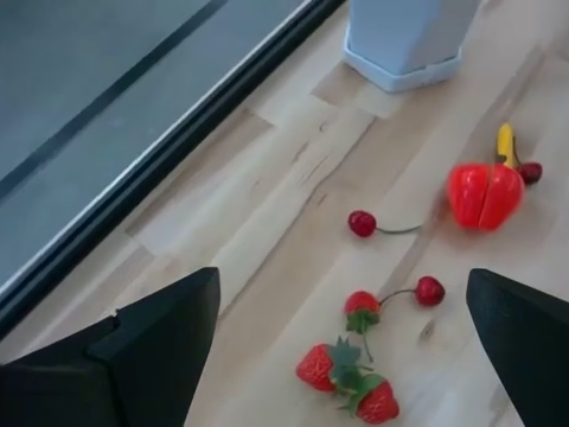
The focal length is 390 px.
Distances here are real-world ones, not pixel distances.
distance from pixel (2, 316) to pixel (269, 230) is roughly 9.1 inches
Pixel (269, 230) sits 13.7 inches from the camera.
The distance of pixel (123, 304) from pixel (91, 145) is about 57.8 inches.
